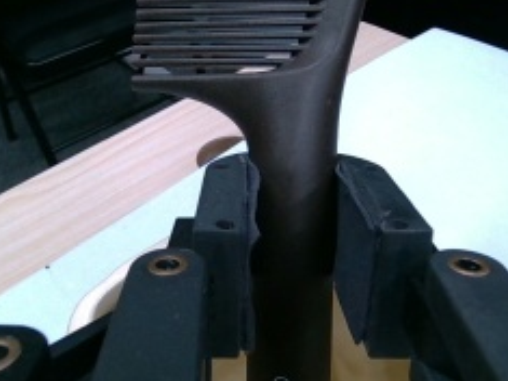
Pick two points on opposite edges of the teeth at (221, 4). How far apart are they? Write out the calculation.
Physical size: about 4.0 cm
Edge pixels: (139, 4), (323, 4)
Apparent size = 323 - 139 = 184 px
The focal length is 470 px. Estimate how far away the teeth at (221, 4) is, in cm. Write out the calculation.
Depth = focal length * physical size / apparent size = 470 * 4.0 / 184 = 10.2 cm
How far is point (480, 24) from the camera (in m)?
1.073
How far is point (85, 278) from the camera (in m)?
0.248
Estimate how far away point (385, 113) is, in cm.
34.6
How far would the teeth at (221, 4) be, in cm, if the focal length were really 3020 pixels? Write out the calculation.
Depth = focal length * physical size / apparent size = 3020 * 4.0 / 184 = 65.7 cm
